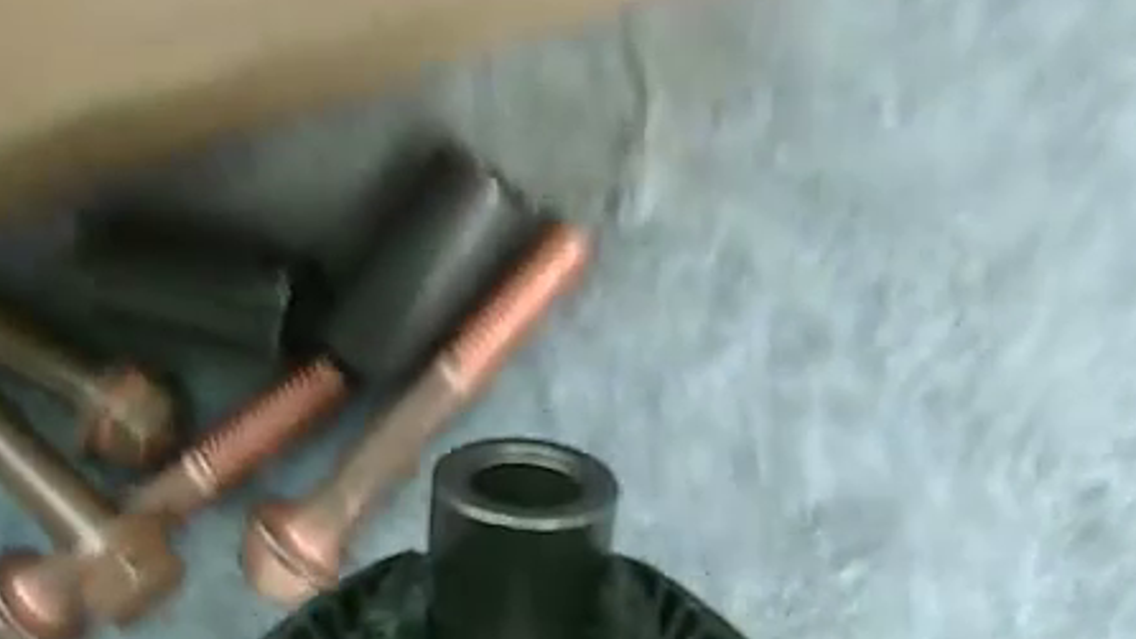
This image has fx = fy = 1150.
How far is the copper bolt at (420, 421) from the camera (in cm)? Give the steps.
True span ≈ 7.5 cm
Edge pixels: (254, 588), (593, 249)
Span in pixels = √((593 - 254)² + (588 - 249)²) = 479 px
Distance from the camera = focal length · true span / span in pixels = 1150 · 7.5 / 479 = 18.0 cm
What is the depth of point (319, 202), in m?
0.185
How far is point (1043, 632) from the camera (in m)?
0.180
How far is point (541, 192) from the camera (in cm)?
17.9
